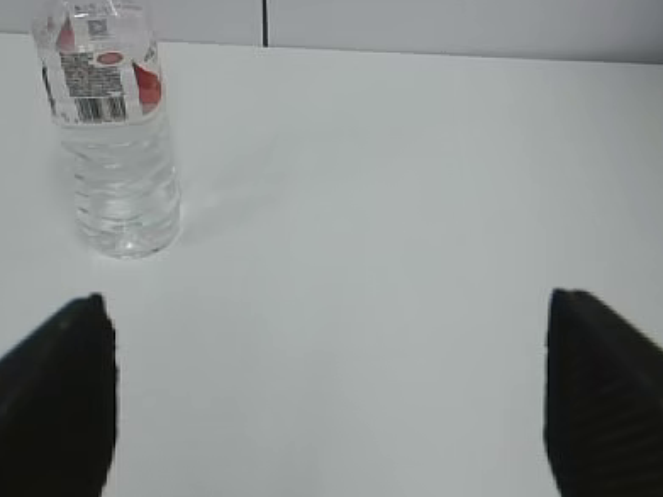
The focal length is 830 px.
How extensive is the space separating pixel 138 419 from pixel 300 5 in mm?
402

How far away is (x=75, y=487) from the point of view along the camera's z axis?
10.7cm

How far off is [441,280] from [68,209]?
0.807 feet

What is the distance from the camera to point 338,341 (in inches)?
18.71

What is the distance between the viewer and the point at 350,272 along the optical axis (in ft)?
1.69

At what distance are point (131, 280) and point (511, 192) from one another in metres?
0.26

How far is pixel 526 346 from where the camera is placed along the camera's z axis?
480mm

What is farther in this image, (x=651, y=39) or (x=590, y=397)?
(x=651, y=39)

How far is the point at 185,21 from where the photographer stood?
27.90 inches

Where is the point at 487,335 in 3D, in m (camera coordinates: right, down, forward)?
(0.090, 0.049, 0.485)

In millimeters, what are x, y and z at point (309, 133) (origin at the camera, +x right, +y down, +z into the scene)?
(-17, -87, 622)

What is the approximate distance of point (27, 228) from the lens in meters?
0.53

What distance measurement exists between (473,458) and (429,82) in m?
0.36

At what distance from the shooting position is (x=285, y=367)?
1.511 feet

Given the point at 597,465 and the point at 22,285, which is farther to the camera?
the point at 22,285

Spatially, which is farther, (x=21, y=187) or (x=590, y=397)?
(x=21, y=187)

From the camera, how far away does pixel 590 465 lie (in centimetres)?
10.5

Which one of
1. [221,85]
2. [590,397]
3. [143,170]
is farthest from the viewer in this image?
[221,85]

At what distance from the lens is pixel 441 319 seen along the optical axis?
0.49 metres

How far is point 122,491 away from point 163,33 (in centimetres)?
43.8

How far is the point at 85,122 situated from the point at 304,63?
280mm

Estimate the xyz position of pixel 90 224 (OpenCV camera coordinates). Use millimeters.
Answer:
(-144, -15, 501)

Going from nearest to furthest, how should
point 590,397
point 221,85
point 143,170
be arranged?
1. point 590,397
2. point 143,170
3. point 221,85
